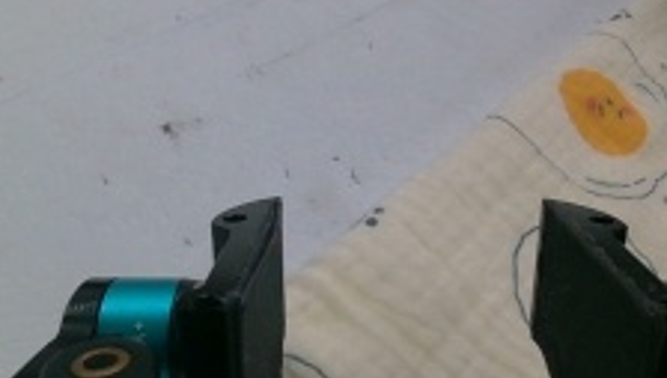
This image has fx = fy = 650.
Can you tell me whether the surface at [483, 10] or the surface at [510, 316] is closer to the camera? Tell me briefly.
The nearer one is the surface at [510, 316].
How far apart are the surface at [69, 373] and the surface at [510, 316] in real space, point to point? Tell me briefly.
Somewhere around 13.2 centimeters.
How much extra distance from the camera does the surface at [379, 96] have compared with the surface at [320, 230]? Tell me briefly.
4.4 centimeters farther.
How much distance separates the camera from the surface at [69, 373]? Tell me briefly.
Looks like 6.6 centimeters.
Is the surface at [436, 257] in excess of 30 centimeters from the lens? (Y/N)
N.
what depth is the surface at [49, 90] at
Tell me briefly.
Around 20.5 centimeters.
